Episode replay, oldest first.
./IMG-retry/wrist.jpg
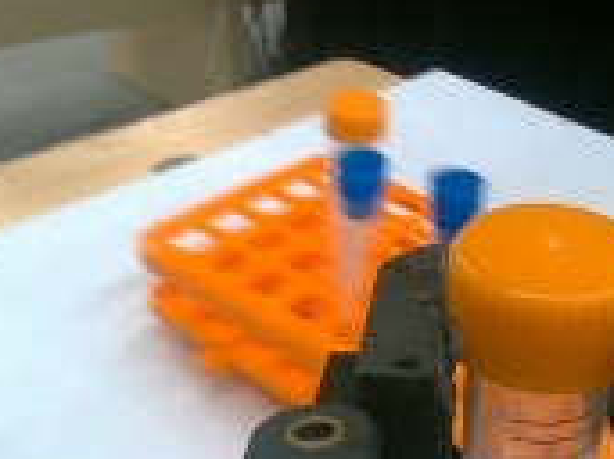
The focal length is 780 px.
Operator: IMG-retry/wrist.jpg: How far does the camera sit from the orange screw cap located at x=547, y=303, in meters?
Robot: about 0.083 m
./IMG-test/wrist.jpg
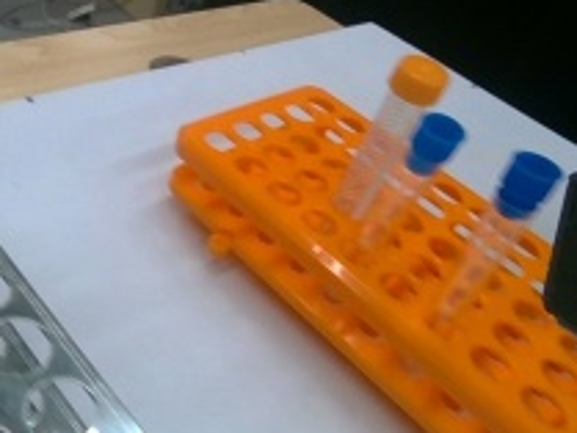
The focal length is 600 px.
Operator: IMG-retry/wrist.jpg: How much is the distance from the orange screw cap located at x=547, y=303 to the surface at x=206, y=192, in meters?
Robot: about 0.410 m
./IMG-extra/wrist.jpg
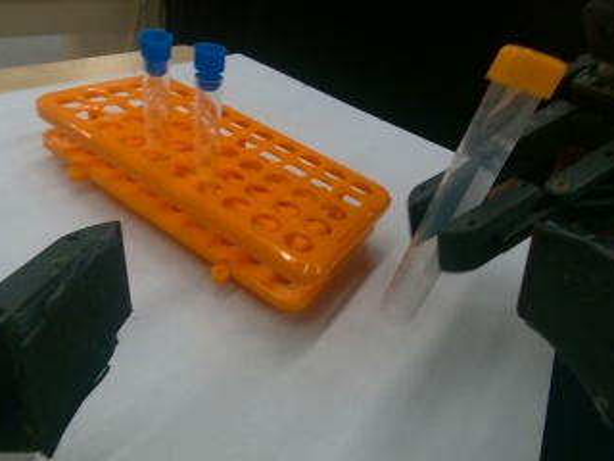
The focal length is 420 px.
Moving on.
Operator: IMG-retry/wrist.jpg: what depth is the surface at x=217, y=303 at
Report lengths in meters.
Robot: about 0.321 m
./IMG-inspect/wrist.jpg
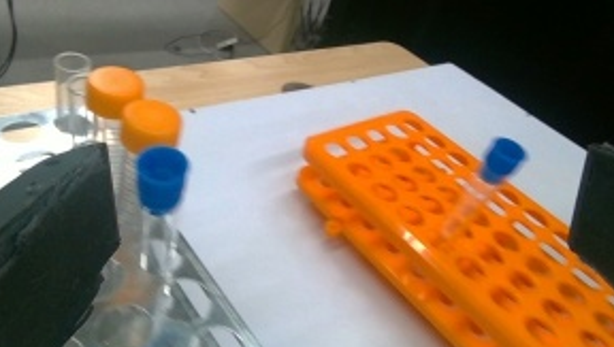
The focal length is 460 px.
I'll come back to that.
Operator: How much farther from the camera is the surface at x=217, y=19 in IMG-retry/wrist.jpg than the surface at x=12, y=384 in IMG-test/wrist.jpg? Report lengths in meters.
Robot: 1.784 m
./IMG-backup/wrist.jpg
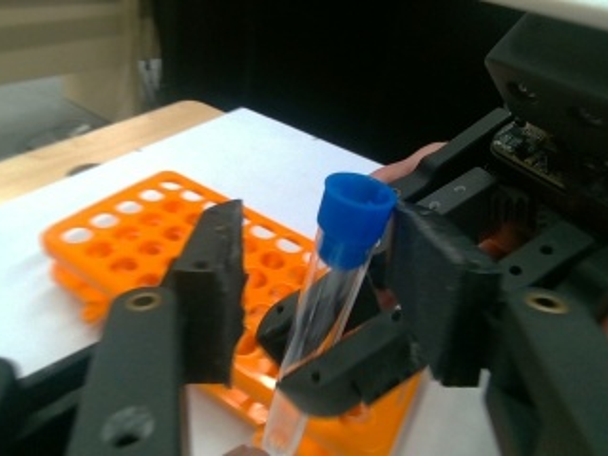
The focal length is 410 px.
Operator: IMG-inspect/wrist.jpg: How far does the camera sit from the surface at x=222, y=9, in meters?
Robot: about 2.251 m
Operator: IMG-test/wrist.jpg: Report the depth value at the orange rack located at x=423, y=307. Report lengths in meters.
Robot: about 0.267 m
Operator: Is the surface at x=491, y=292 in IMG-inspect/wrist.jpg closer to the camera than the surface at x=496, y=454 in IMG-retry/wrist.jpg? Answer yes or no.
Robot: no
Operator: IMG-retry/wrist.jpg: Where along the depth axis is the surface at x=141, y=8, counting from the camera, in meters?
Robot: about 1.807 m
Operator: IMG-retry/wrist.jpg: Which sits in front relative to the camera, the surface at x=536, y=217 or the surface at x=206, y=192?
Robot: the surface at x=536, y=217
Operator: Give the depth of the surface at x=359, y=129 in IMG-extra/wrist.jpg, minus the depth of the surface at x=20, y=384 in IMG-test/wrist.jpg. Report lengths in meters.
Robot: 0.357 m
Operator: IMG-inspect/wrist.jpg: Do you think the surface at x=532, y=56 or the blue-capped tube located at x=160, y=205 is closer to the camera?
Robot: the blue-capped tube located at x=160, y=205
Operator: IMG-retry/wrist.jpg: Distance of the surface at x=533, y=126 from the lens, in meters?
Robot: about 0.577 m
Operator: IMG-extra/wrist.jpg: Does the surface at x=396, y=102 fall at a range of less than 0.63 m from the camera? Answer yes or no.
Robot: no
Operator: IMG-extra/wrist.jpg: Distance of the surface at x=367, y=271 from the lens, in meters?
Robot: about 0.308 m
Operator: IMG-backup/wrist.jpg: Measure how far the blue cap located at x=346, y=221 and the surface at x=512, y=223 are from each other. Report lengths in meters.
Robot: about 0.074 m
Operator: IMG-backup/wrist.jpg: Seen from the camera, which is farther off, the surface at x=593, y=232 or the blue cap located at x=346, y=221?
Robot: the surface at x=593, y=232
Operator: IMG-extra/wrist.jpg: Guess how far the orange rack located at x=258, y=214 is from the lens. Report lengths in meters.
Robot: about 0.246 m
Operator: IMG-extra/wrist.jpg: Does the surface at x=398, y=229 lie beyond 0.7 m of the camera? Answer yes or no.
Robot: no
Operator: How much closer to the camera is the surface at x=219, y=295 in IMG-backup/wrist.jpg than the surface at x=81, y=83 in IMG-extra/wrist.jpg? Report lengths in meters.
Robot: 0.353 m
